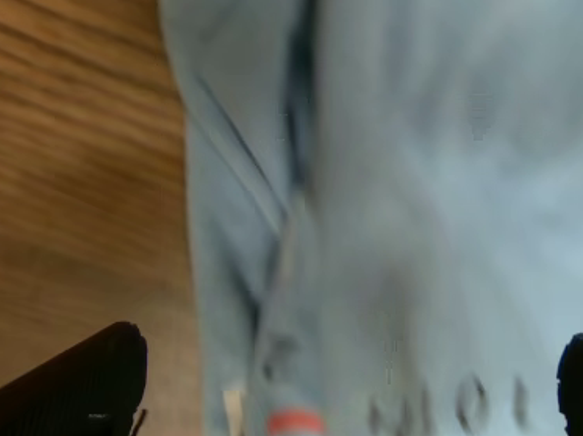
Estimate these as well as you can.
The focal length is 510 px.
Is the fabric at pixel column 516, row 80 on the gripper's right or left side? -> From what I can see, right.
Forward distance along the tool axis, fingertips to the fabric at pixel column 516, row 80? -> Close to 3.4 in.
